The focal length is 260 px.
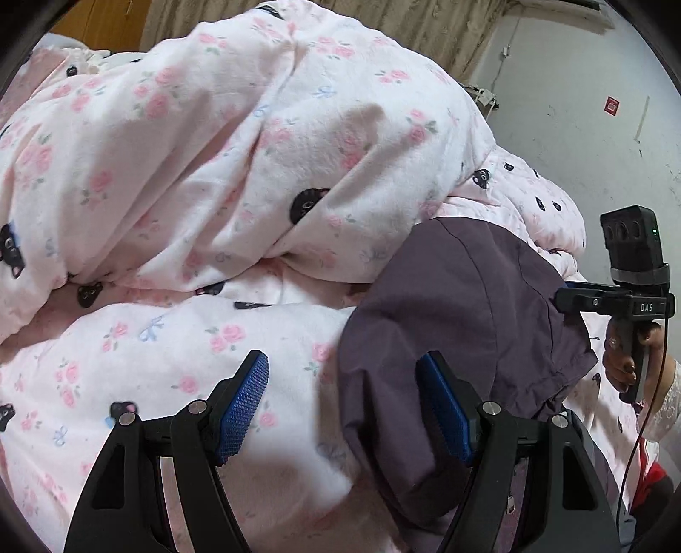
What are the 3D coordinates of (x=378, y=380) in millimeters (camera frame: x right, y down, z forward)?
(14, 36, 97)

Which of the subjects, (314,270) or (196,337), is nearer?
(196,337)

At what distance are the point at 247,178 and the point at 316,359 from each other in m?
0.114

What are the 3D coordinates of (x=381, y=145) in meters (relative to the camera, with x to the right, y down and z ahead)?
(0.021, -0.076, 0.123)

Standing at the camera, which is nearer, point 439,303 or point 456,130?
point 439,303

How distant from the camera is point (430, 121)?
0.398 feet

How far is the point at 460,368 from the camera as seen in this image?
0.112 m

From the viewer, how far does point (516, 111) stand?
1189 mm

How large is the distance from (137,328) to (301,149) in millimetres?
138

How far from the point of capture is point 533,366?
0.425 ft

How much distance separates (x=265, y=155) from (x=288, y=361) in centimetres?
11.8

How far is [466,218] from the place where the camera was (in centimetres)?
14.1

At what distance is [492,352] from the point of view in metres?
0.115

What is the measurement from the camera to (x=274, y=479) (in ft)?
0.340

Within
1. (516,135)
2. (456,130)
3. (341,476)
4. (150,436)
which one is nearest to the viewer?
(150,436)

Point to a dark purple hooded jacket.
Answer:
(459, 323)

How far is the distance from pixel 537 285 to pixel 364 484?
0.601ft

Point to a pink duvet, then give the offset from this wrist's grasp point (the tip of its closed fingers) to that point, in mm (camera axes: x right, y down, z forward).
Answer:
[238, 161], offset (-62, -111, 6)

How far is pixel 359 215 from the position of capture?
14.2 centimetres

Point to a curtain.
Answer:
(426, 25)
